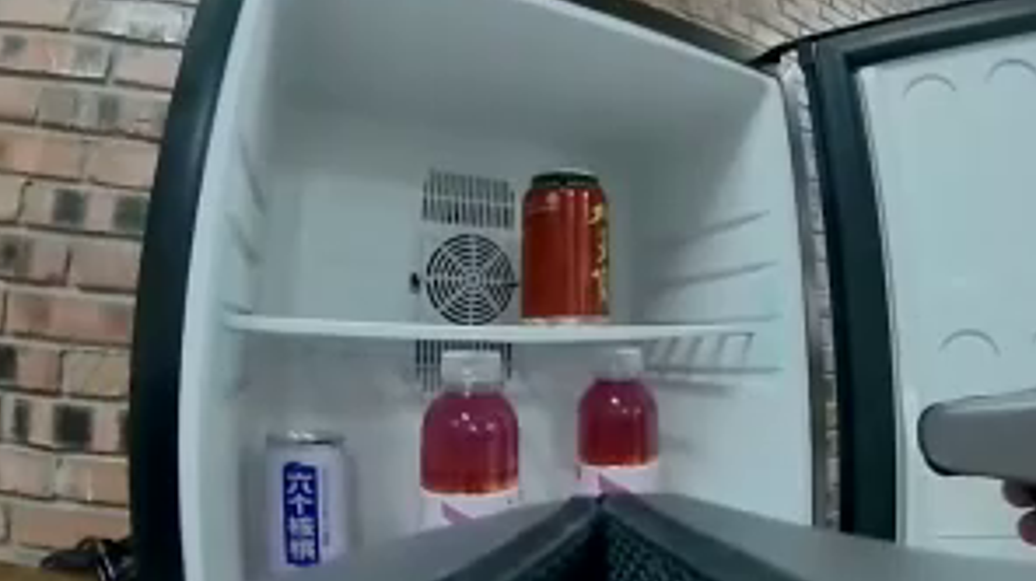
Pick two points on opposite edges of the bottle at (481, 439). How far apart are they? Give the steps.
Real size ~ 5.9 cm
Edges: (421, 439), (516, 439)
Size in pixels = 516 - 421 = 95 px
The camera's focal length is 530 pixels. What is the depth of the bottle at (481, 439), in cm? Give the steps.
Distance = focal length * real size / size in pixels = 530 * 5.9 / 95 = 32.9 cm
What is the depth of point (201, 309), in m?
0.193
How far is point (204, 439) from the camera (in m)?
0.185
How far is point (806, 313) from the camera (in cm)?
37.1
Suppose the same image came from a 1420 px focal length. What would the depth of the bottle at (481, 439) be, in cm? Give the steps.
Distance = focal length * real size / size in pixels = 1420 * 5.9 / 95 = 88.2 cm
